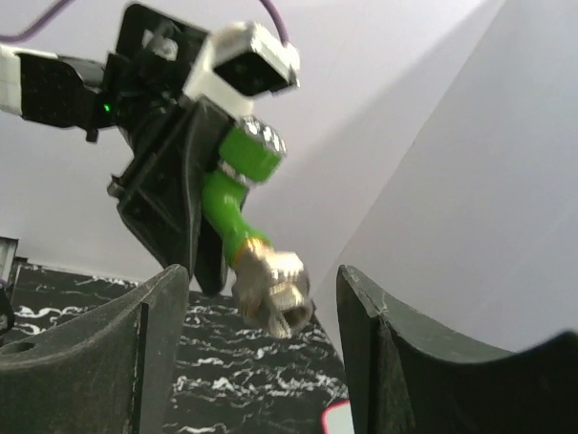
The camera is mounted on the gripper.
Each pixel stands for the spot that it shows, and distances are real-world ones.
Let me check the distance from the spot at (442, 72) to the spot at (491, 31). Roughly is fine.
12 centimeters.
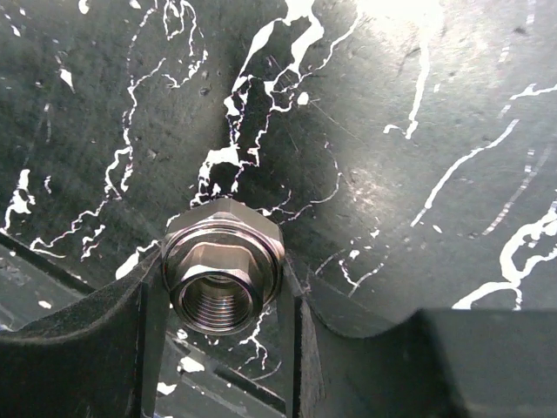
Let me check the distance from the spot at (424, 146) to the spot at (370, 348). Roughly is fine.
12 centimeters.
